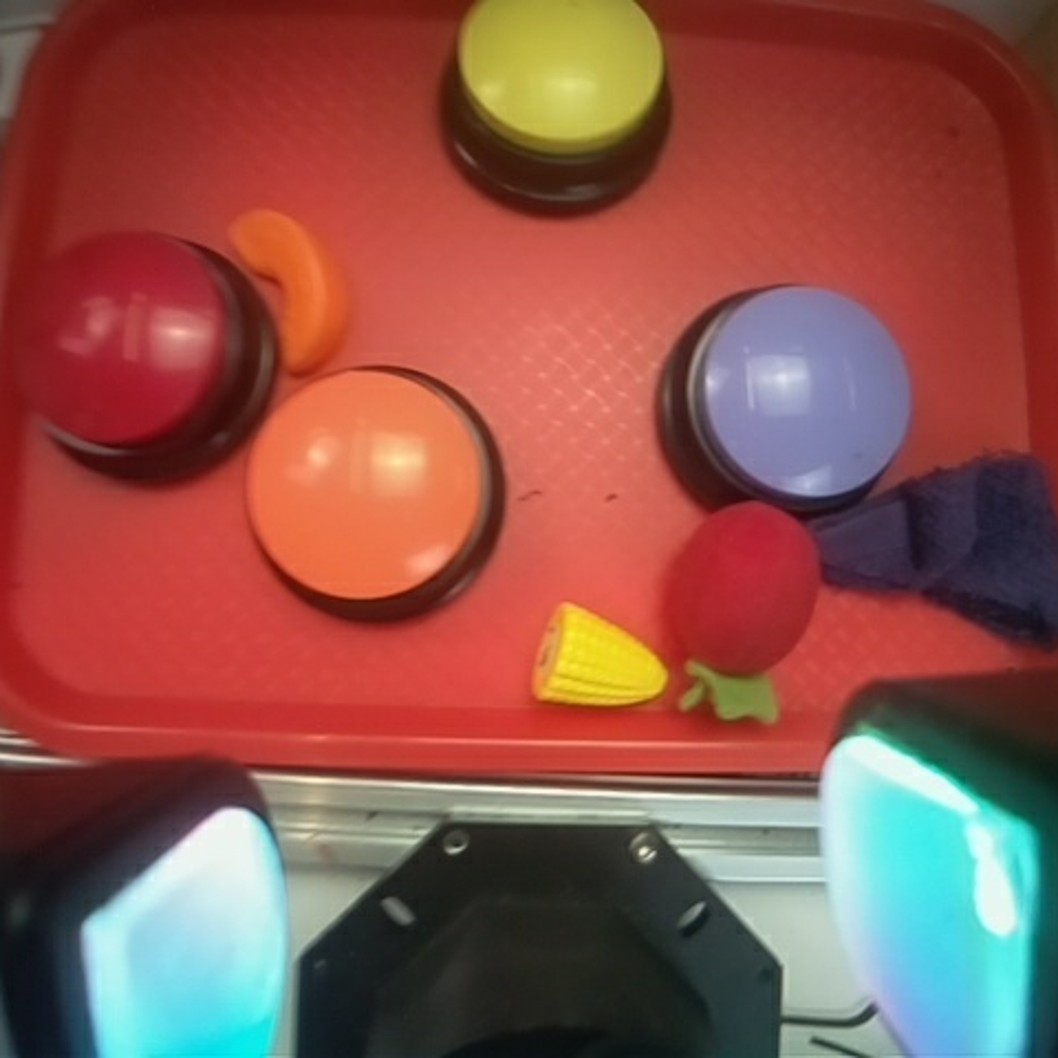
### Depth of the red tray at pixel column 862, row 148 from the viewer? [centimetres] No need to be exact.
About 28 cm.

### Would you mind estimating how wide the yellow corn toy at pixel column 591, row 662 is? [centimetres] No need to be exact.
It's about 3 cm across.

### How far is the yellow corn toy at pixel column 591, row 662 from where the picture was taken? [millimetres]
230 mm.

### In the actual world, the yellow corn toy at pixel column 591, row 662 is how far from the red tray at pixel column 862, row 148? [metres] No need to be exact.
Just about 0.23 m.

